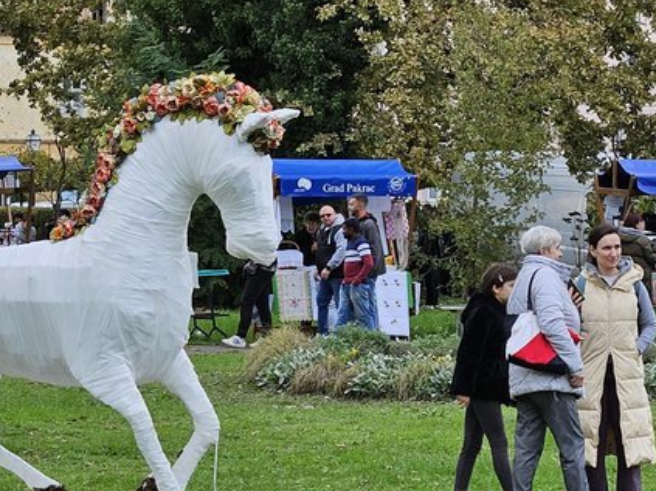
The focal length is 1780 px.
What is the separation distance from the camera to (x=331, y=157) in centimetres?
3328

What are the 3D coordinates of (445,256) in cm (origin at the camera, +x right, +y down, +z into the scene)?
(185, 17, 2807)

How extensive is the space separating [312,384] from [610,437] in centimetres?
828

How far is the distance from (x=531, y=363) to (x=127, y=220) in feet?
7.80

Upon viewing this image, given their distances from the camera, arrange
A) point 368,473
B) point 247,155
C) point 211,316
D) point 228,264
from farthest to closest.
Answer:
point 228,264 > point 211,316 > point 368,473 > point 247,155

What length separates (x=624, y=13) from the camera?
32.3 meters

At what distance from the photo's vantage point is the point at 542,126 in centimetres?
2458

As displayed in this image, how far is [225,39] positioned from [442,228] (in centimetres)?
1140

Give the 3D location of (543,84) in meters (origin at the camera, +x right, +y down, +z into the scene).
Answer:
(3.12, -2.34, 26.00)

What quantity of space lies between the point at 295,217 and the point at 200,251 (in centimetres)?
216

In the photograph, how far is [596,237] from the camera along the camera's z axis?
10.5 meters

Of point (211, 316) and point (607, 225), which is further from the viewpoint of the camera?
point (211, 316)

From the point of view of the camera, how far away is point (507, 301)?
10629mm

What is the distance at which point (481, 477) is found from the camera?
12781mm

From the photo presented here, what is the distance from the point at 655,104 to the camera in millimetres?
33453

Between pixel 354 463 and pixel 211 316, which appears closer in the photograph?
pixel 354 463

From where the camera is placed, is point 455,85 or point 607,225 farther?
point 455,85

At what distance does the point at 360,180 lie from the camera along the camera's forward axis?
26.6 m

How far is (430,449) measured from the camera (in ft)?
46.7

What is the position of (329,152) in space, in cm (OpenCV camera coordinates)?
(3, -175, 3350)

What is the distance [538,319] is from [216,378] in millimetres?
10401

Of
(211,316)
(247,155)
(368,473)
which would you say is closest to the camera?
(247,155)

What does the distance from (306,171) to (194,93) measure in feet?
57.3
